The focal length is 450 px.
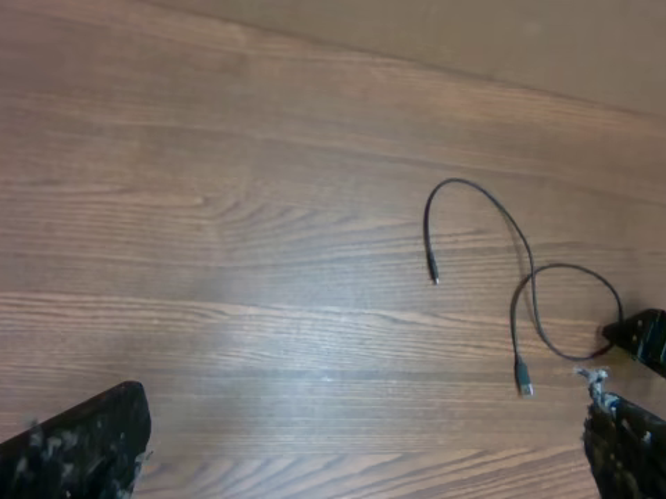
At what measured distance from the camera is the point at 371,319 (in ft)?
1.791

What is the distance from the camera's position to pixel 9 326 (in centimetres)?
46.6

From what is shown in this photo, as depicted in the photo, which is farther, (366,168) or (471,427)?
(366,168)

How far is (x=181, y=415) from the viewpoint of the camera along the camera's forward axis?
18.71 inches

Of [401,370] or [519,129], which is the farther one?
[519,129]

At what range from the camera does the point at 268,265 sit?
537 millimetres

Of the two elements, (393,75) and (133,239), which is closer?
(133,239)

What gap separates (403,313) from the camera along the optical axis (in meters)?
0.556

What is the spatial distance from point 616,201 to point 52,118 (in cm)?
79.0

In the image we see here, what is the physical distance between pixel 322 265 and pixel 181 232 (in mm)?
165

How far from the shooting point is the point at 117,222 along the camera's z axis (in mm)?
515

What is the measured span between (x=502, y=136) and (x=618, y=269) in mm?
270

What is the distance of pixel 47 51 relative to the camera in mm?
552

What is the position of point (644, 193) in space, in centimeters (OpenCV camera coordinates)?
(52.0, -9.4, 70.6)

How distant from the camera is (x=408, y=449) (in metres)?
0.512

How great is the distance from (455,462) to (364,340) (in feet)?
0.591

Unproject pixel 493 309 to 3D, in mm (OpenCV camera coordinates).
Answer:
(214, 81, 585)
